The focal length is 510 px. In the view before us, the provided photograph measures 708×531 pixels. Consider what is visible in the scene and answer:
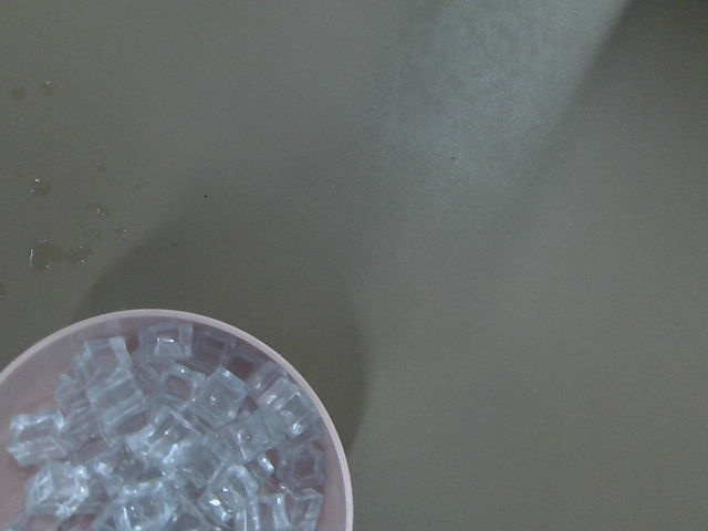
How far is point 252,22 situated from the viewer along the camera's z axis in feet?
1.185

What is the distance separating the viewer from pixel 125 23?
0.359 metres

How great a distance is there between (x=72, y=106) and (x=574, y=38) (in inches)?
14.13

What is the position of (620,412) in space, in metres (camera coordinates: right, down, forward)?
(0.186, 0.104, 0.359)

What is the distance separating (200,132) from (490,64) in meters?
0.211

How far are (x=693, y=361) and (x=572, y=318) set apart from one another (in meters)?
0.093

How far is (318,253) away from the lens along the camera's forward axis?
0.355 meters

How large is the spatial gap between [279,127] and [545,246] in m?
0.205

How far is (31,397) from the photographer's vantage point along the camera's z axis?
280 mm

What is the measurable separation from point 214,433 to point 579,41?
0.362 m

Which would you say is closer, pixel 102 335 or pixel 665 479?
pixel 102 335

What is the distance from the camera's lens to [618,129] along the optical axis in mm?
368

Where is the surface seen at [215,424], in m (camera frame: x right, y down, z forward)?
(-0.079, 0.091, 0.289)

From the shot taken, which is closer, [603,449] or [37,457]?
[37,457]

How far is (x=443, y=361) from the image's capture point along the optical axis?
0.356 metres

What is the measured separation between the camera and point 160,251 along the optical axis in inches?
13.82

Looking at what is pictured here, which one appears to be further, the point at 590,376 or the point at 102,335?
the point at 590,376

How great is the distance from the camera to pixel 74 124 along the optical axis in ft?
1.156

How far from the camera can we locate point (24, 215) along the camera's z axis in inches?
13.72

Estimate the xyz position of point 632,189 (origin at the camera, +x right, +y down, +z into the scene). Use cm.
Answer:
(19.8, -5.3, 36.6)

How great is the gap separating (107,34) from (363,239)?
0.230m
